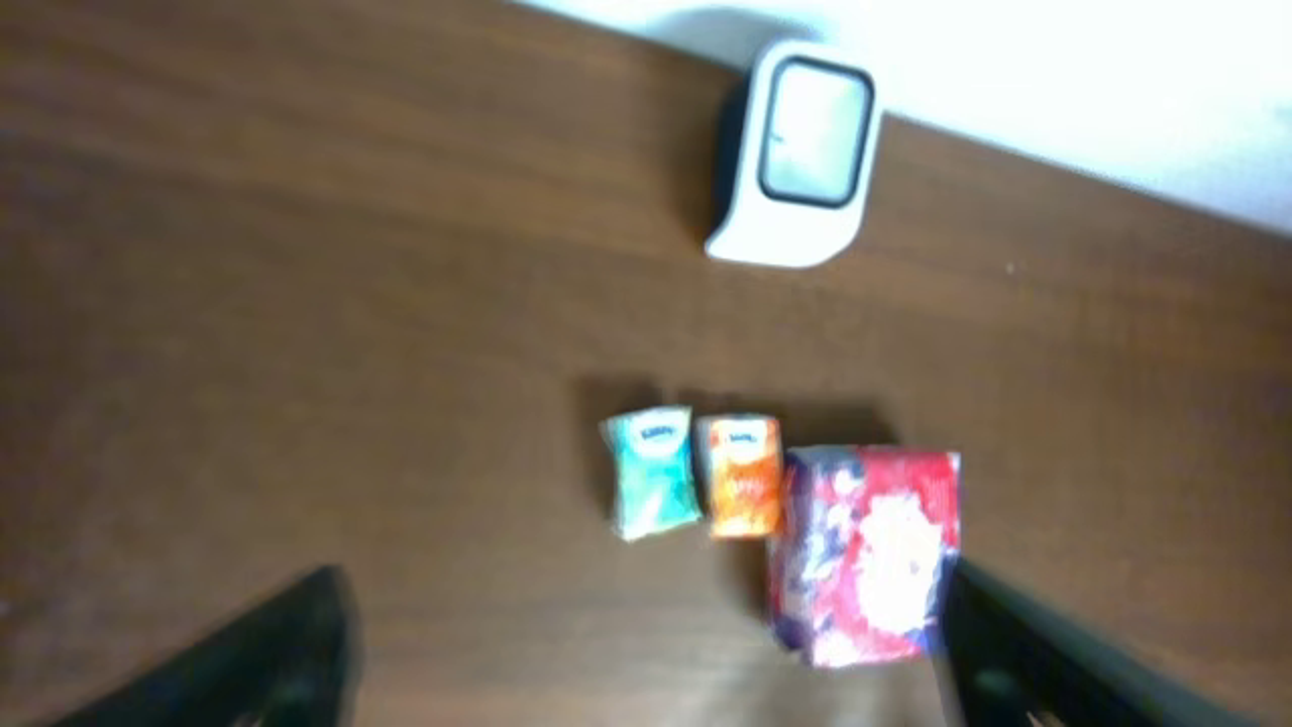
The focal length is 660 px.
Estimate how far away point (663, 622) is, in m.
0.428
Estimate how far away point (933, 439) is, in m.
0.508
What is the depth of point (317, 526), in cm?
36.6
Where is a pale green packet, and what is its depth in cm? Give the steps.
Pixel: (649, 435)
Edges: (644, 411), (660, 531)
Size in pixels = √((660 − 644)² + (531 − 411)²) = 121 px
Actual size ≈ 7.5 cm
Distance from the camera = focal length × actual size ÷ size in pixels = 660 × 7.5 ÷ 121 = 40.9 cm
